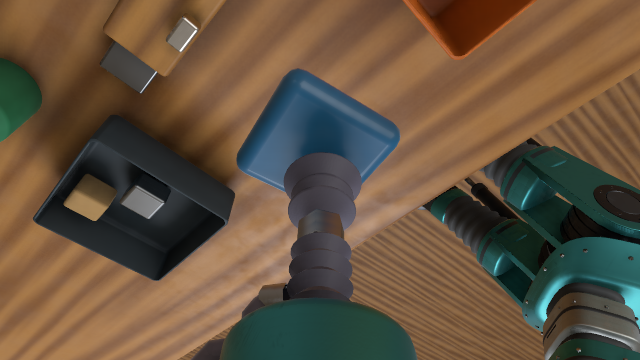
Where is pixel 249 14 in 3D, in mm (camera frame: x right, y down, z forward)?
(-64, -149, 354)

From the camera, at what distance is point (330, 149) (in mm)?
117

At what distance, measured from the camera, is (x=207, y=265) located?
0.583m

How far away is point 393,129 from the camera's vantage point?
0.377ft

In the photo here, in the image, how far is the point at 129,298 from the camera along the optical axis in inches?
25.21

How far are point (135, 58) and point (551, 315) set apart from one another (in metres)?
0.632

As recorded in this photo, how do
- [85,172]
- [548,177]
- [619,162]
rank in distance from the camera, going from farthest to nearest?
[619,162] > [548,177] > [85,172]

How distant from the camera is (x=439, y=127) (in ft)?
1.395

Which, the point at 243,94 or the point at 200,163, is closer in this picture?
the point at 243,94

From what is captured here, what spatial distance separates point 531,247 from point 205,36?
2.192 feet

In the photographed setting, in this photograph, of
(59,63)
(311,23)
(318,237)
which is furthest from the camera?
(59,63)

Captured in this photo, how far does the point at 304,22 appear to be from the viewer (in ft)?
1.172

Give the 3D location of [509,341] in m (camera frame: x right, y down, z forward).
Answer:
(1.096, 0.934, 2.264)

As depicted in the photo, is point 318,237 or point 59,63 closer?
point 318,237

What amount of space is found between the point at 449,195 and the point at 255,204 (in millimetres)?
532

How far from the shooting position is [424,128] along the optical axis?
0.426 metres

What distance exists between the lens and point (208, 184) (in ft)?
1.455

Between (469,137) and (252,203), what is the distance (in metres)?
0.272

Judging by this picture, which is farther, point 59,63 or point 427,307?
point 427,307

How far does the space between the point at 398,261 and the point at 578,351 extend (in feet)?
4.522

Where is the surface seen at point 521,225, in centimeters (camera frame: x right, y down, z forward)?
(39.6, 9.0, 77.0)

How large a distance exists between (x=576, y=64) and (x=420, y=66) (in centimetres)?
15.0

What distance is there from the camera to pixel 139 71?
0.369m
